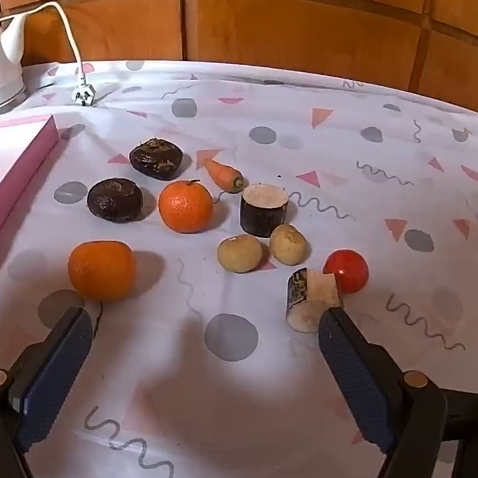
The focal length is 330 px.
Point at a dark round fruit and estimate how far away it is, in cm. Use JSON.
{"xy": [115, 200], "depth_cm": 23.9}
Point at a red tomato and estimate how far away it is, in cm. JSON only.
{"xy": [345, 270], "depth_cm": 19.4}
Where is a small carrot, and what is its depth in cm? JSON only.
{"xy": [224, 172], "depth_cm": 28.2}
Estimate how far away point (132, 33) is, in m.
0.488
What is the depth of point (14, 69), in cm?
44.4
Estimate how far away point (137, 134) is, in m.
0.357
